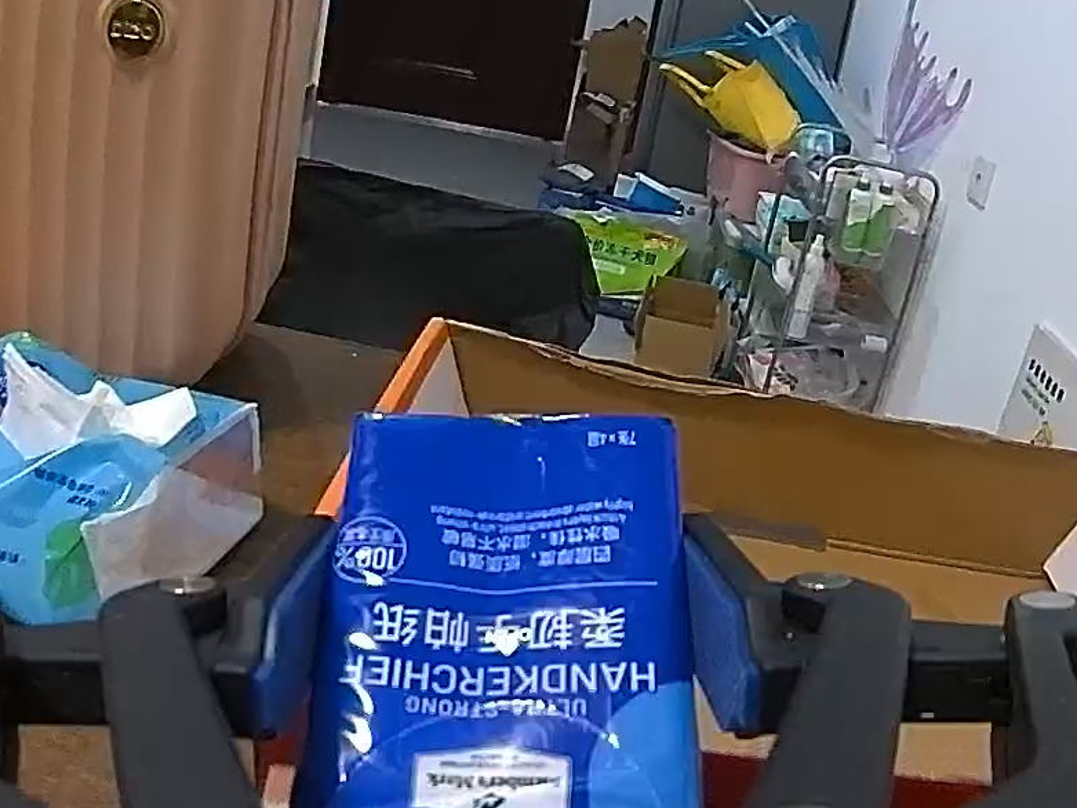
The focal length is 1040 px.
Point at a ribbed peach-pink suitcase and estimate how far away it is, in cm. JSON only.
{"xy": [13, 95], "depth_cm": 39.2}
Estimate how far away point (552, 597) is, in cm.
13.2
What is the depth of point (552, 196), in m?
3.217
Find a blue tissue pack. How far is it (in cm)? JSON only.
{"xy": [502, 662], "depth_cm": 12.5}
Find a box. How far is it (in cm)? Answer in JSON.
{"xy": [679, 319], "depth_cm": 225.4}
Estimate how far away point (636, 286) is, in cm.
254.6
